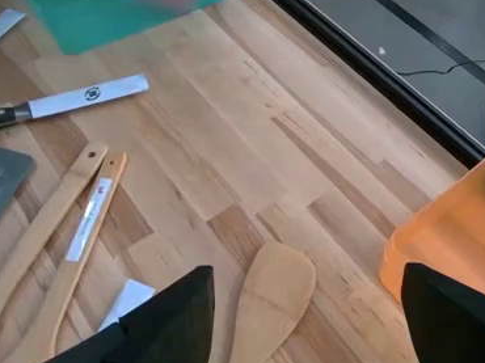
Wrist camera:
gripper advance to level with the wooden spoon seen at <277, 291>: 0.24 m.
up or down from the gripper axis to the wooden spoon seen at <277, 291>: Down.
